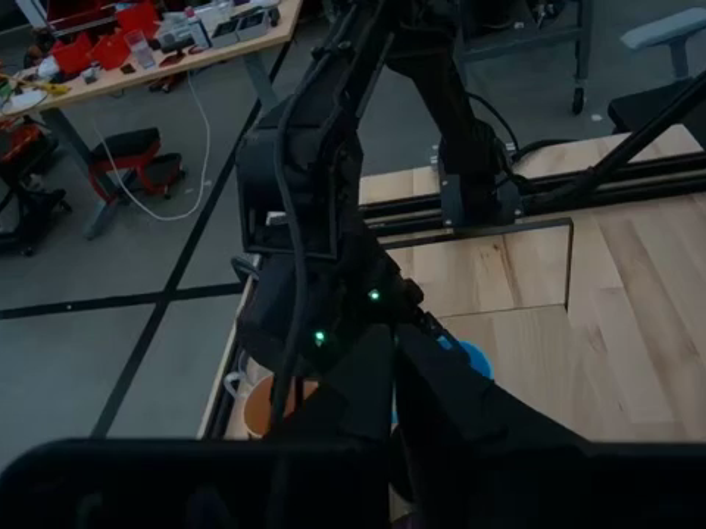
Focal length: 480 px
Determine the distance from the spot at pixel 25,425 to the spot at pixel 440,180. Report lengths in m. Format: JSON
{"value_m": 1.97}
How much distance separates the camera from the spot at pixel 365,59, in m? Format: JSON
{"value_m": 0.35}
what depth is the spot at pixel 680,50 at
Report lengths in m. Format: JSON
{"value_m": 1.48}
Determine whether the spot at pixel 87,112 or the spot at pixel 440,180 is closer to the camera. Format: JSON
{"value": "spot at pixel 440,180"}
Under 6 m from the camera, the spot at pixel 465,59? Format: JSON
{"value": true}
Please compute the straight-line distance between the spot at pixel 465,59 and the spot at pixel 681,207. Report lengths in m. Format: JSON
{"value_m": 2.02}
